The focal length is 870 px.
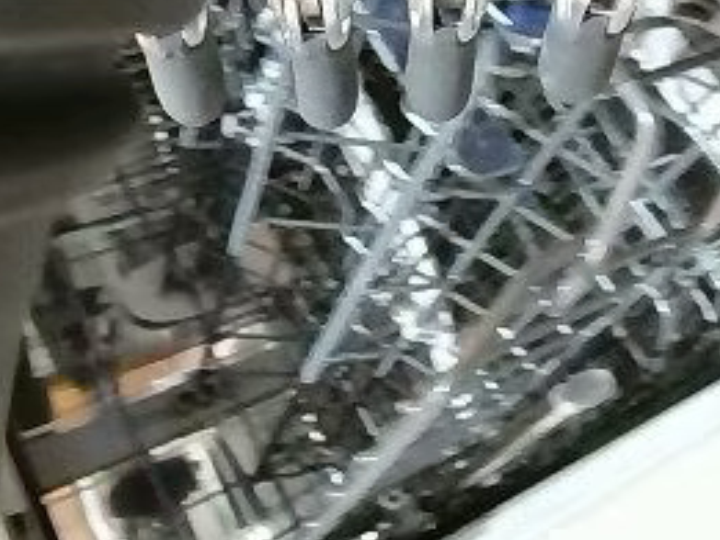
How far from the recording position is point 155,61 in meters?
0.18

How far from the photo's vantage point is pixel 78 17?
0.05 metres

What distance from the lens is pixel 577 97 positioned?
18.4cm

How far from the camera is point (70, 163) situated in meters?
0.06

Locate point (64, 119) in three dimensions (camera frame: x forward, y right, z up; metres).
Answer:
(0.055, -0.019, 0.009)

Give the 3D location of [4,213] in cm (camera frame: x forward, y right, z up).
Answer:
(5.4, -2.2, 0.3)

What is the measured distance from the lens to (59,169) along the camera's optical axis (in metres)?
0.06

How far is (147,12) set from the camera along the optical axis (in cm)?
5.8

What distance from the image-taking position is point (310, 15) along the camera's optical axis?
0.17m

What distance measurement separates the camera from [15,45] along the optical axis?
1.99 inches

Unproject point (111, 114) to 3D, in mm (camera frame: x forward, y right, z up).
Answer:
(58, -17, 10)

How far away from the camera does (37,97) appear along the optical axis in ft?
0.18
